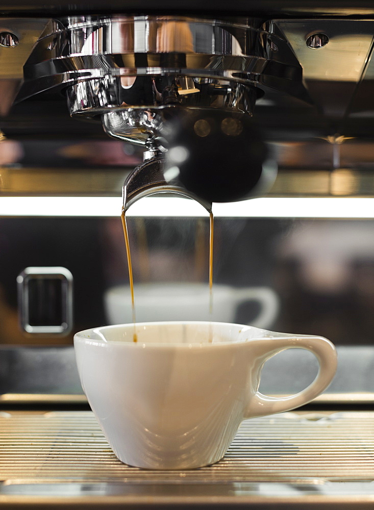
> teleop here, will the cup handle at 306,393 fit between the pads at 20 millimeters open?
no
> Please compute the straight-line distance between the cup rim at 140,343 and the cup handle at 306,393. I need it in mm. No need to be exact. Just the number.
78
> Guess the length of the white ceramic cup at 184,387. I need it in mm. No need to be exact. Just the number.
104
